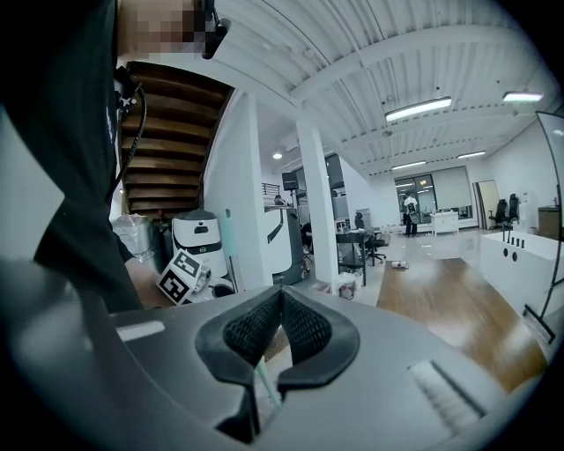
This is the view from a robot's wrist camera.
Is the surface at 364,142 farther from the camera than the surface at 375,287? Yep
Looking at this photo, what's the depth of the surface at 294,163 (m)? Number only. 7.54
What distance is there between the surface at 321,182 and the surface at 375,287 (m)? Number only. 1.80
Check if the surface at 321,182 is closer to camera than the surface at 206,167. Yep
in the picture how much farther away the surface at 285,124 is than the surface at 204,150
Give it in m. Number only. 3.18
